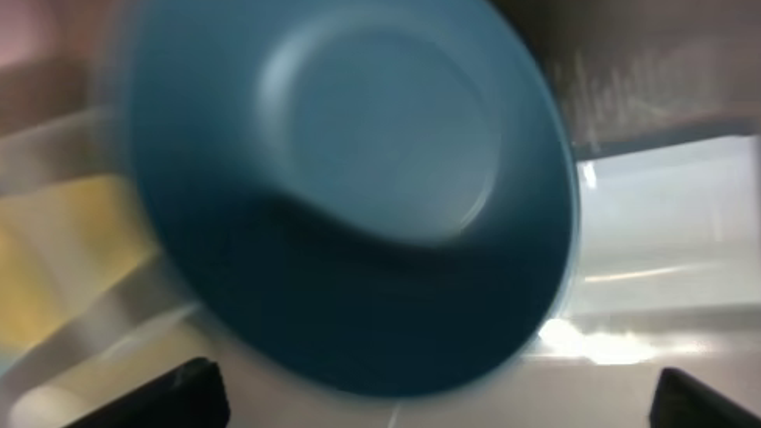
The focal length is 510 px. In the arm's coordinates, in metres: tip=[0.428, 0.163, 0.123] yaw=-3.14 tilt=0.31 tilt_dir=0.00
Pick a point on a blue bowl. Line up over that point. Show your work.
Blue bowl: at (347, 154)
Where the gripper would land: (525, 188)
Error right in the picture ≈ -0.081 m
Error up in the picture ≈ 0.004 m
Picture right, in the arm's axes = (cos(yaw), sin(yaw)) = (cos(-3.14), sin(-3.14)) = (-1.000, -0.002)
Picture up, in the arm's axes = (-sin(yaw), cos(yaw)) = (0.002, -1.000)
Move = error right · picture right + error up · picture up = -0.081 · (-1.000, -0.002) + 0.004 · (0.002, -1.000) = (0.081, -0.004) m
Goal = tip + move = (0.428, 0.163) + (0.081, -0.004) = (0.509, 0.159) m
Distance to move = √(0.081² + (-0.004)²) = 0.081 m
Lined up before the move (within 0.02 m)? 0.081 ≥ 0.02, so no
